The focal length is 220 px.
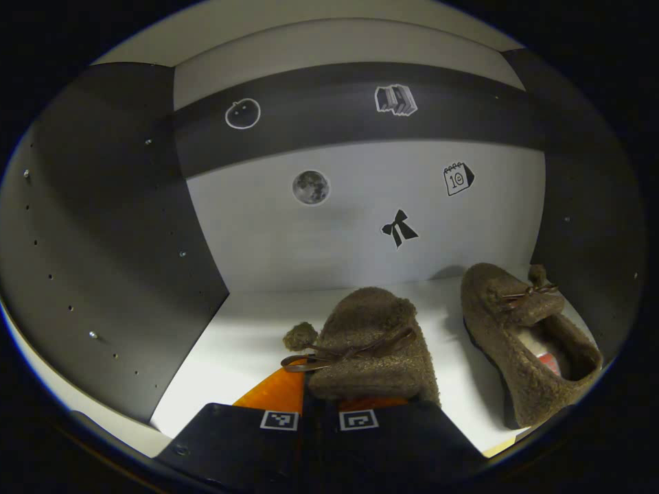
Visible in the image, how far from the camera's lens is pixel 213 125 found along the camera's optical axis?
0.192m

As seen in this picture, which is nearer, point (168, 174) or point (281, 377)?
point (281, 377)

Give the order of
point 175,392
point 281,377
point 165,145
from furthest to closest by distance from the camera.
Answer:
point 165,145 → point 175,392 → point 281,377

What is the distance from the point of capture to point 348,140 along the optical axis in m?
0.203

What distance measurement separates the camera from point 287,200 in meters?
0.238

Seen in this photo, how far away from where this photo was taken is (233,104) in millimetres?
181

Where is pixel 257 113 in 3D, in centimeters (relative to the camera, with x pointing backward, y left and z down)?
(-18.8, 7.6, -16.6)

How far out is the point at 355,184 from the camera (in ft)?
0.741

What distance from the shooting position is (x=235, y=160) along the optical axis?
215 mm

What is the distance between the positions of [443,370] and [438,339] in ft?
0.132

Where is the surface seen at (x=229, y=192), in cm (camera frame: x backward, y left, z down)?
(-23.5, 11.8, -7.4)

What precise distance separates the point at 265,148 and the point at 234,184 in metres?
0.060

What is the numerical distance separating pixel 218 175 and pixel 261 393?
24.9cm

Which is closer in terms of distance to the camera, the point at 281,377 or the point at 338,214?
the point at 281,377

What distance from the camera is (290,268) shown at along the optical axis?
0.282 m

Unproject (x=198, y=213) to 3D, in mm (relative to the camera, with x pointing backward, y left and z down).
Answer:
(-250, 172, -51)

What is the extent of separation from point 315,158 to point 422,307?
224 millimetres

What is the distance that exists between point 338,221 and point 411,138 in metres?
0.137

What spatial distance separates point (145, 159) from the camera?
0.506 feet

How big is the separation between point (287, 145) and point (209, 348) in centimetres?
27.5

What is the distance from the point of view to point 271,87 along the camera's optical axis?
0.560ft

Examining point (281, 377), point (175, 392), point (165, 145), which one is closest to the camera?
point (281, 377)
